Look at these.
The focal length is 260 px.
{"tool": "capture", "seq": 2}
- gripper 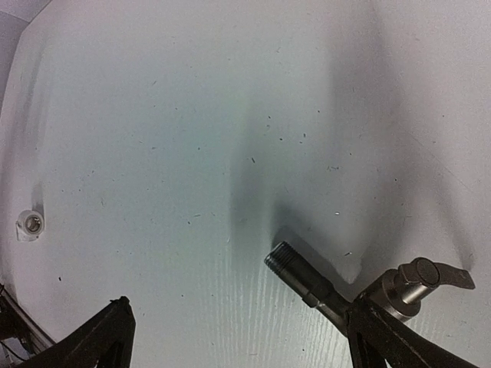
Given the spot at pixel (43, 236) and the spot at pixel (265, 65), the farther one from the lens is the spot at pixel (43, 236).
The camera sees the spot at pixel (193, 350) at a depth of 0.20 meters.
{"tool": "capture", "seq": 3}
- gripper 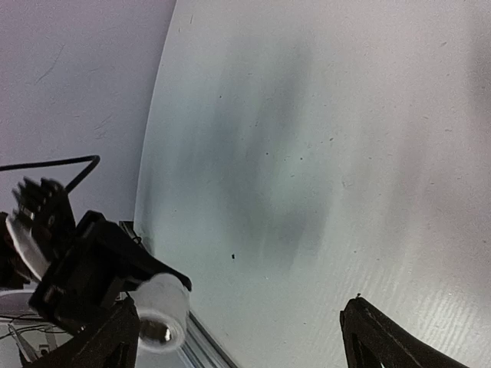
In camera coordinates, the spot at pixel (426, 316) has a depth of 0.13 meters.
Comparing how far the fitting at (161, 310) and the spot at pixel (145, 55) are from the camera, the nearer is the fitting at (161, 310).
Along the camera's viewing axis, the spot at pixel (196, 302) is 0.38 meters out.
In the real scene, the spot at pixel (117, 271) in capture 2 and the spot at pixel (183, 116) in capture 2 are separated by 0.17 meters, point to point.
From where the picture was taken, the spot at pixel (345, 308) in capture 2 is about 0.14 meters away.
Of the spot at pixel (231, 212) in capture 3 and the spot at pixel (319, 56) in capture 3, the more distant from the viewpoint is the spot at pixel (231, 212) in capture 3.
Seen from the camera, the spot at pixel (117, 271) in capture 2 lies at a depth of 0.24 meters.
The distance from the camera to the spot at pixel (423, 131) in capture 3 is 0.15 meters.
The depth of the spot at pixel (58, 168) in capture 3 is 0.54 meters.
